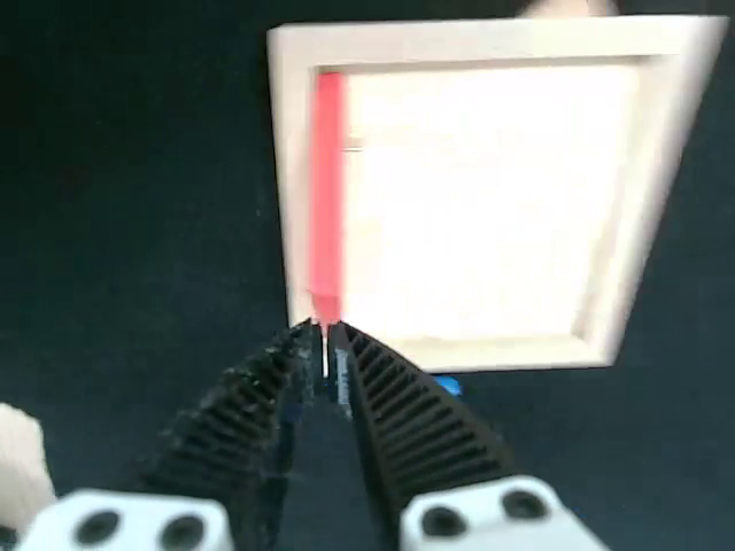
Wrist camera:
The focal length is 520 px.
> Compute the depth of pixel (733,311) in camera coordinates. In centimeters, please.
21.4 centimeters or so.
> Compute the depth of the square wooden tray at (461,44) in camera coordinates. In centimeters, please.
15.7 centimeters or so.
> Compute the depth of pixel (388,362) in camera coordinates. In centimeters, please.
11.7 centimeters or so.
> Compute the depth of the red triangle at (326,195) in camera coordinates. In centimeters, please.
17.0 centimeters or so.
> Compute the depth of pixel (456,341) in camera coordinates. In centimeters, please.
20.5 centimeters or so.
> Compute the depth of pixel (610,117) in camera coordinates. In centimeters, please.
17.4 centimeters or so.
